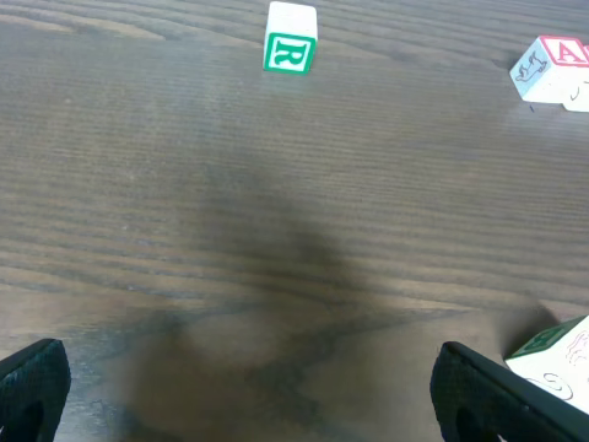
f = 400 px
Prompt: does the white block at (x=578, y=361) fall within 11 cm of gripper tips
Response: no

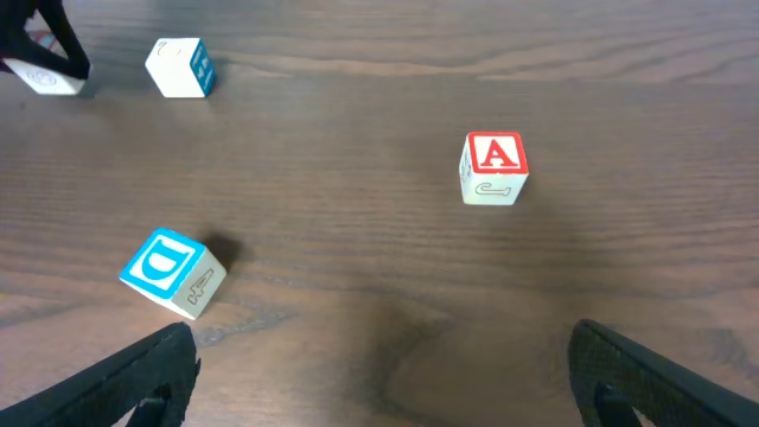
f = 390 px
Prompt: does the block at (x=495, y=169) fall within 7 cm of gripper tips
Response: no

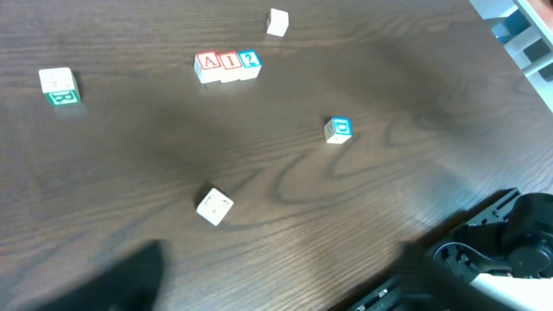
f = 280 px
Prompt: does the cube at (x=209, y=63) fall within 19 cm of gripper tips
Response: no

